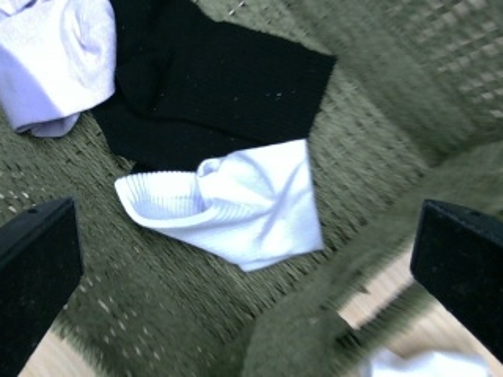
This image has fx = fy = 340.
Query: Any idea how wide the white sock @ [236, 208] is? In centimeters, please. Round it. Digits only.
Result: 7
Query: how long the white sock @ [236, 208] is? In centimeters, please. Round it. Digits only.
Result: 11
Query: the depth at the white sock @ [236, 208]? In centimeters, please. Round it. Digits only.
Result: 21
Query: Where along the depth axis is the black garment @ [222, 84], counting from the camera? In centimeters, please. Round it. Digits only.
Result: 24
